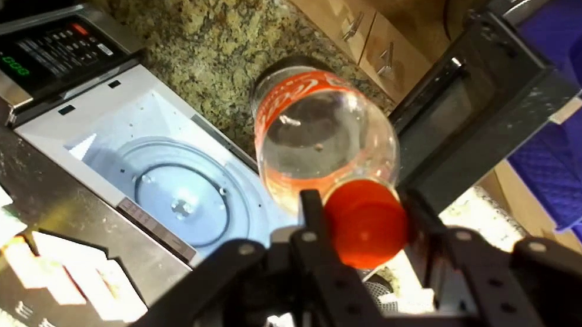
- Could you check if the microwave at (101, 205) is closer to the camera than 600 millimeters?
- Yes
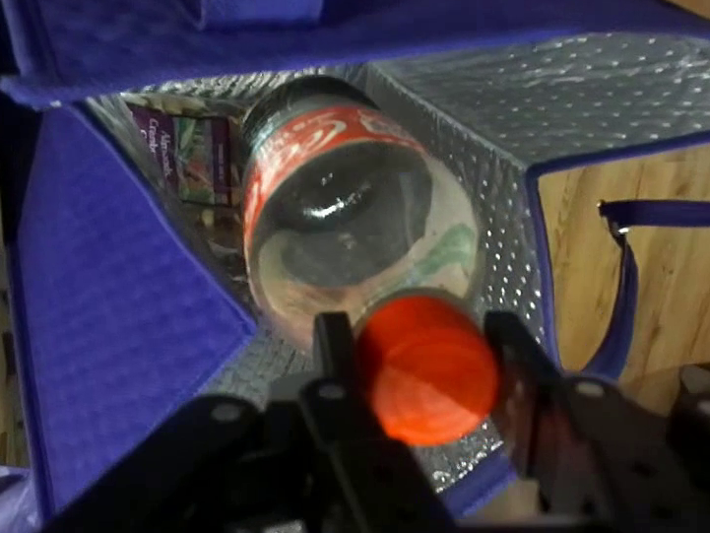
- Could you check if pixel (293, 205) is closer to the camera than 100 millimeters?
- No
